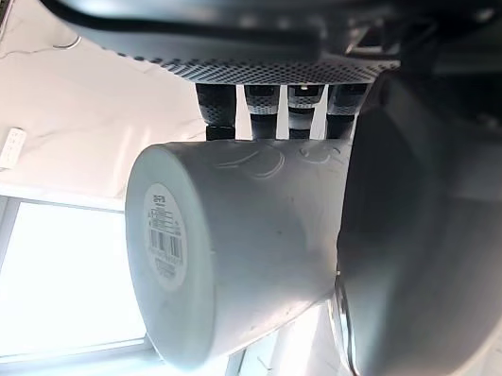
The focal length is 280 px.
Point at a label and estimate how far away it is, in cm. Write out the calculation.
Pixel: (163, 219)
Opposite edges: (162, 184), (168, 290)
Size in pixels = √((168 - 162)² + (290 - 184)²) = 106 px
Physical size ≈ 3.1 cm
Distance = focal length · physical size / size in pixels = 280 · 3.1 / 106 = 8.2 cm
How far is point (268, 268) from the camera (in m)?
0.073
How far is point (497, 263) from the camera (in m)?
0.048
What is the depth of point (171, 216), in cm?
7.8
